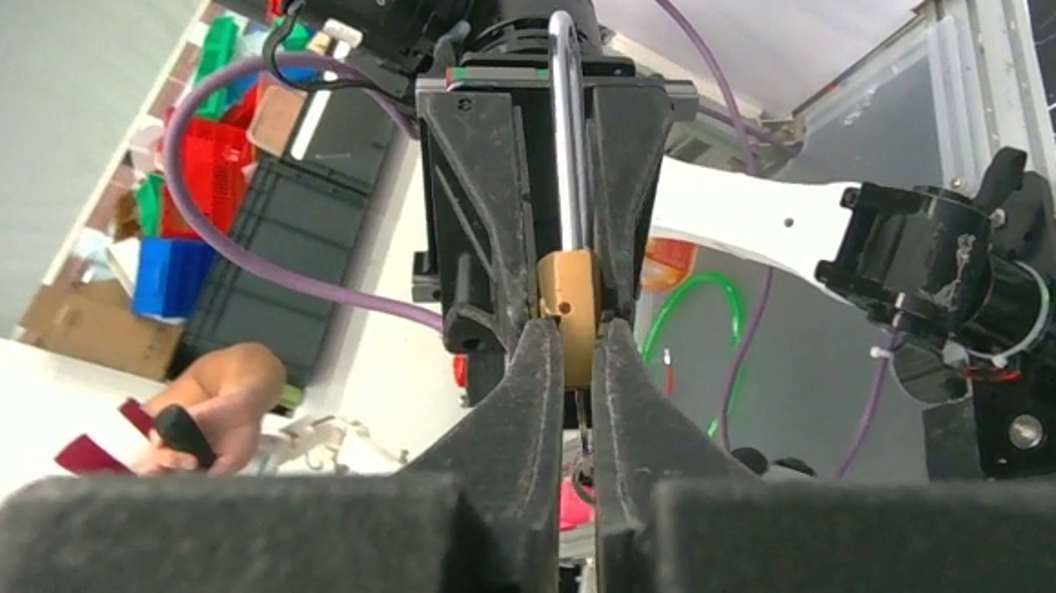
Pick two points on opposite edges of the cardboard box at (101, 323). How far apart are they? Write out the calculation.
Real size ≈ 20.7 cm
Opposite edges: (91, 360), (114, 282)
Apparent size = √((114 - 91)² + (360 - 282)²) = 81 px
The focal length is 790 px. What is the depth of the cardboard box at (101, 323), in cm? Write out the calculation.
Depth = focal length · real size / apparent size = 790 · 20.7 / 81 = 201.9 cm
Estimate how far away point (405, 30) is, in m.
0.279
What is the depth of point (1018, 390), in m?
0.479
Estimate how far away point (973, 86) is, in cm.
61.6
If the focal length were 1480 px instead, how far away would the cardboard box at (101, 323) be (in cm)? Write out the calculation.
Depth = focal length · real size / apparent size = 1480 · 20.7 / 81 = 378.2 cm
